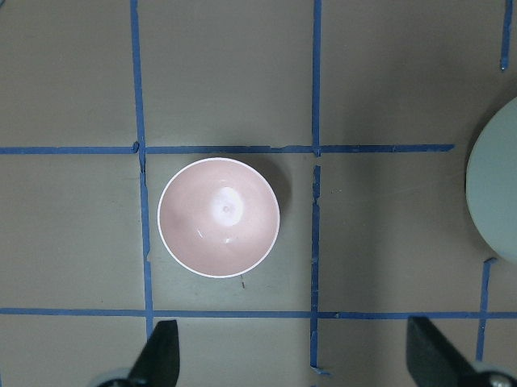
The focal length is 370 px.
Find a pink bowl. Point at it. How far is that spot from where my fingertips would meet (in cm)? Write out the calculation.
Where the fingertips would meet: at (289, 329), depth ≈ 16.0 cm
Pink bowl: at (218, 207), depth ≈ 51.6 cm
Ahead = object depth − fingertip depth = 51.6 − 16.0 = 35.6 cm
Right of the fingertips ≈ -7.1 cm
Down from the fingertips ≈ -4.0 cm
Total distance = √(ahead² + right² + down²) = √(35.6² + (-7.1)² + (-4.0)²) = 36.5 cm
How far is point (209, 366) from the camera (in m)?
0.557
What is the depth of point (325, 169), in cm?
51.3
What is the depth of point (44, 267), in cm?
54.4
